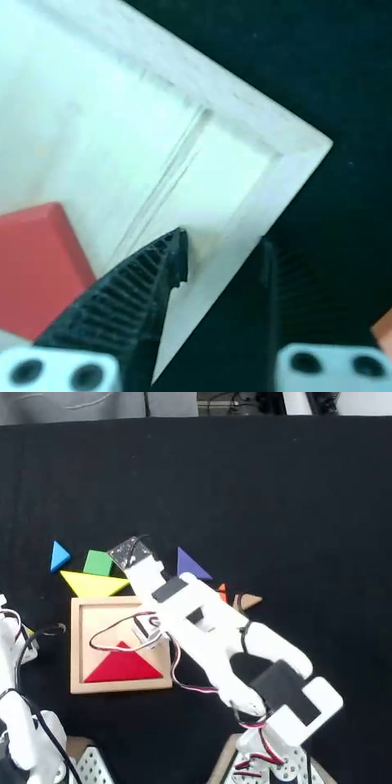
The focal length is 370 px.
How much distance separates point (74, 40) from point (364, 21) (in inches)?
3.07

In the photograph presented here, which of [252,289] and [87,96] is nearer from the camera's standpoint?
[87,96]

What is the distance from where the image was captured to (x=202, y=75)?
0.340 ft

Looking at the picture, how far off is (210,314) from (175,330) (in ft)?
0.05

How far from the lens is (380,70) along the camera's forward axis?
10.0 cm

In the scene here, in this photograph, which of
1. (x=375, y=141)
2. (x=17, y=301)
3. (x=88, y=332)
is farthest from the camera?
(x=17, y=301)

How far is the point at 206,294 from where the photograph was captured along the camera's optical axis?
0.423 ft

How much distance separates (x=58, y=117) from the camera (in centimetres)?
11.1

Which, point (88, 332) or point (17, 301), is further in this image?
point (17, 301)

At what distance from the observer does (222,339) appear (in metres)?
0.14

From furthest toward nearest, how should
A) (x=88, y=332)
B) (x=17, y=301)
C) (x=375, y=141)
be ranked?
1. (x=17, y=301)
2. (x=375, y=141)
3. (x=88, y=332)

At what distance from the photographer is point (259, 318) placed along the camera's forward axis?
0.435ft

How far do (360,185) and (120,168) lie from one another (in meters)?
0.07

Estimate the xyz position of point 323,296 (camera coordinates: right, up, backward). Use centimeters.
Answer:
(3.2, -2.5, -9.3)

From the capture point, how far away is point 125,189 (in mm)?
118

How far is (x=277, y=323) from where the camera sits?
86 millimetres

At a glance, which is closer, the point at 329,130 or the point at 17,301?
the point at 329,130

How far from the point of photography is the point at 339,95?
0.10 meters

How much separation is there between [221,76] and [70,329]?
0.247 feet

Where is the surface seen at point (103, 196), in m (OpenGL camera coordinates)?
(-0.029, 0.000, -0.120)

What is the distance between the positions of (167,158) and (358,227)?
6.5 cm

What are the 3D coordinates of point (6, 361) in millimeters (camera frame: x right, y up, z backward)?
(-38, -33, -77)

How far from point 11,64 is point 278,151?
0.08 metres
